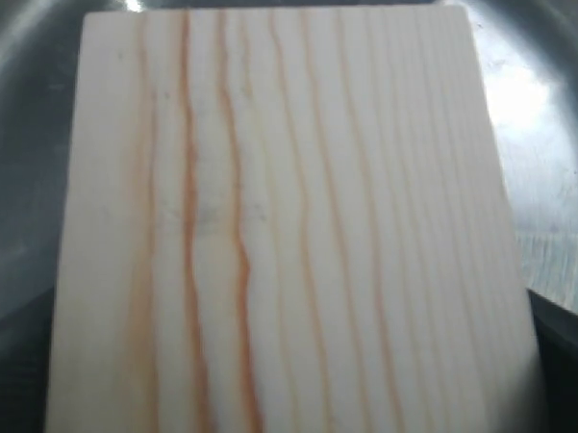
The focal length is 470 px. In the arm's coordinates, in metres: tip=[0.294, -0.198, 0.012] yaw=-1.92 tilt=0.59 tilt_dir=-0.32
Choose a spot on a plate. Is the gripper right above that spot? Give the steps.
Plate: at (543, 163)
Going straight down, the gripper lands at: (288, 306)
Gap right in the image ~ 0.085 m
Gap up in the image ~ 0.046 m
Image right, in the arm's axes = (cos(yaw), sin(yaw)) = (cos(-1.92), sin(-1.92)) = (-0.342, -0.940)
Image up, in the arm's axes = (-sin(yaw), cos(yaw)) = (0.940, -0.342)
Move = gap right * image right + gap up * image up = 0.085 * (-0.342, -0.940) + 0.046 * (0.940, -0.342) = (0.014, -0.096) m
Goal = tip + move = (0.294, -0.198) + (0.014, -0.096) = (0.308, -0.294) m
Distance to move = sqrt(0.014**2 + (-0.096)**2) = 0.097 m
Lined up (within 0.02 m)? 0.097 >= 0.02, so no
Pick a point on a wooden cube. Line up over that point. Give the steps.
Wooden cube: at (285, 231)
Going straight down, the gripper lands at: (288, 306)
Gap right in the image ~ -0.001 m
Gap up in the image ~ 0.014 m
Image right, in the arm's axes = (cos(yaw), sin(yaw)) = (cos(-1.92), sin(-1.92)) = (-0.342, -0.940)
Image up, in the arm's axes = (-sin(yaw), cos(yaw)) = (0.940, -0.342)
Move = gap right * image right + gap up * image up = -0.001 * (-0.342, -0.940) + 0.014 * (0.940, -0.342) = (0.014, -0.004) m
Goal = tip + move = (0.294, -0.198) + (0.014, -0.004) = (0.308, -0.202) m
Distance to move = sqrt(0.014**2 + (-0.004)**2) = 0.015 m
Already lined up (within 0.02 m)? 0.015 < 0.02, so yes
